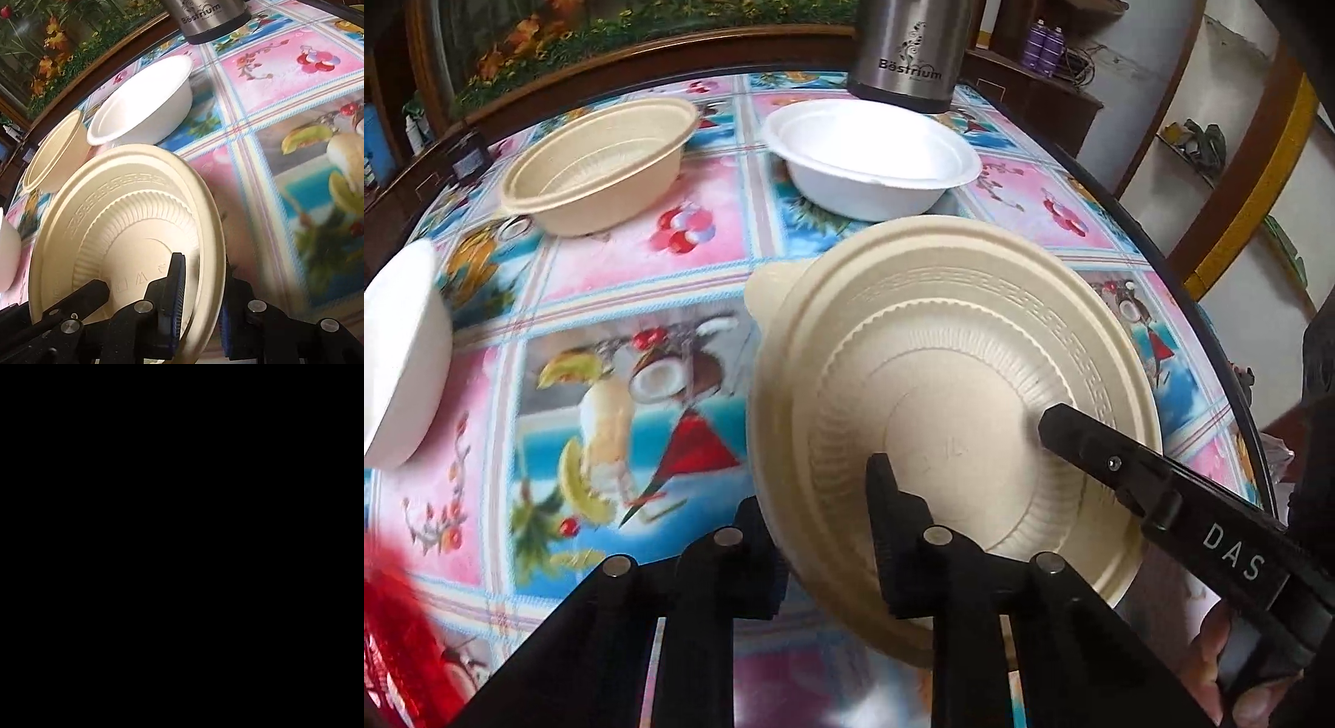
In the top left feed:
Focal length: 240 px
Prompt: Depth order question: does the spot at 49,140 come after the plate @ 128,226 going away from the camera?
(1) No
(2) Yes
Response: (2) Yes

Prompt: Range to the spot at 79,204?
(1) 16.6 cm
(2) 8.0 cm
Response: (1) 16.6 cm

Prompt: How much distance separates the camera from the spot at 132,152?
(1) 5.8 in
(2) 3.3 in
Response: (1) 5.8 in

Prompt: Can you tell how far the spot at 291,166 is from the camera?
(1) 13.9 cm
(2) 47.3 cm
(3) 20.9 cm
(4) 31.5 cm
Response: (1) 13.9 cm

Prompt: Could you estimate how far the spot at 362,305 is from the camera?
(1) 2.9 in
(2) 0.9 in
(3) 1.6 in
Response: (1) 2.9 in

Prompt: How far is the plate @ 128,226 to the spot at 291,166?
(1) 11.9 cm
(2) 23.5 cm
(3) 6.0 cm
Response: (1) 11.9 cm

